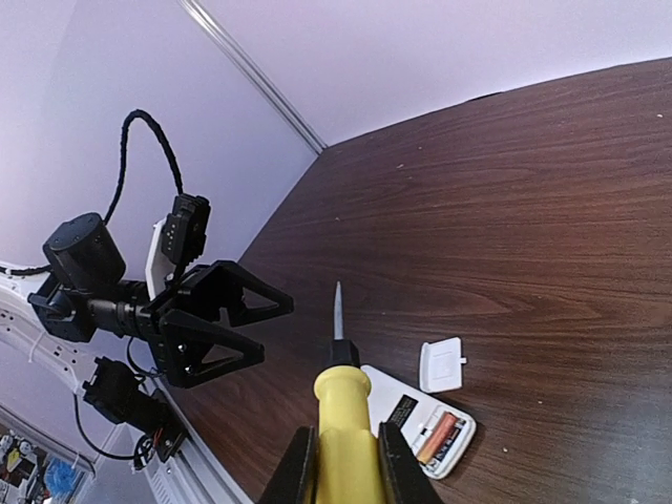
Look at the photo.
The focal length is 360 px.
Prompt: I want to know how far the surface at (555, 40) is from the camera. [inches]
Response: The camera is 17.2 inches from the surface at (555, 40).

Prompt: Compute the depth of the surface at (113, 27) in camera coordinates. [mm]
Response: It's 611 millimetres away.

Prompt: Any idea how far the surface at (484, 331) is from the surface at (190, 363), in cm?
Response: They're about 24.5 centimetres apart.

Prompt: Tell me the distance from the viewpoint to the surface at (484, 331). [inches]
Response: 11.3 inches or so.

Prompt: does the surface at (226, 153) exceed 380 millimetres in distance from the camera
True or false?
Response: true

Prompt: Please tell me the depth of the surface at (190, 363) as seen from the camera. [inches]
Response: Its depth is about 9.9 inches.

